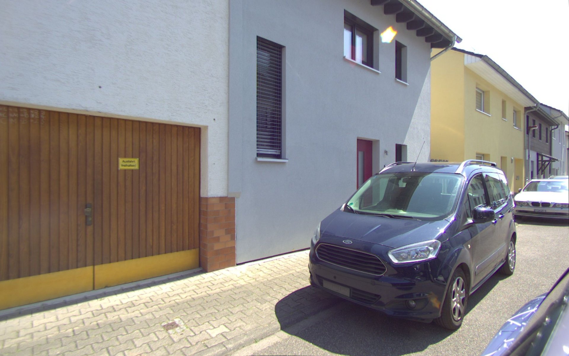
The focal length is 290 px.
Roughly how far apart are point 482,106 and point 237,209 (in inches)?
551

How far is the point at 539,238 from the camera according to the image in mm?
7221

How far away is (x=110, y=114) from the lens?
380cm

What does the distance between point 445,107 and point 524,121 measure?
10.1 m

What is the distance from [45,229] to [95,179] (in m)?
0.75

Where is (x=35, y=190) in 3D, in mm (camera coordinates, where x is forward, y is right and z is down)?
(3410, -2844, 181)

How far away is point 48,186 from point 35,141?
515mm

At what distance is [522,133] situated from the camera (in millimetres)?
17119

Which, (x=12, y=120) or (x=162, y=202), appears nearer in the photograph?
(x=12, y=120)

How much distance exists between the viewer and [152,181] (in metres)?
4.26

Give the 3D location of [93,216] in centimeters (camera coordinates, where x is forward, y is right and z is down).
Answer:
(375, -239, 51)

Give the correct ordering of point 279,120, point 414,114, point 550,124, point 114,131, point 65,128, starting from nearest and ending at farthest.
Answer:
1. point 65,128
2. point 114,131
3. point 279,120
4. point 414,114
5. point 550,124

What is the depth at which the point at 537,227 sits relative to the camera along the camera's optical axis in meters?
8.76

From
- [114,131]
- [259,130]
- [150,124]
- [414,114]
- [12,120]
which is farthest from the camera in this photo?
[414,114]

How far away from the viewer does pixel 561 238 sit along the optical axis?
7.10m

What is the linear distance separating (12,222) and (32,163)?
25.8 inches

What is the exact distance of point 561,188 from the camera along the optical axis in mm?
11933

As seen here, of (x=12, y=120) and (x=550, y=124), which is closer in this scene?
(x=12, y=120)

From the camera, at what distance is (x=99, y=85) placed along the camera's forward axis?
11.8 feet

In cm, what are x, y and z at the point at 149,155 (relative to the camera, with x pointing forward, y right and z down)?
(425, -189, -27)

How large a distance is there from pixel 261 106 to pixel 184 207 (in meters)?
2.15

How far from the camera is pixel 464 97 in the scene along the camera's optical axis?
1138 cm
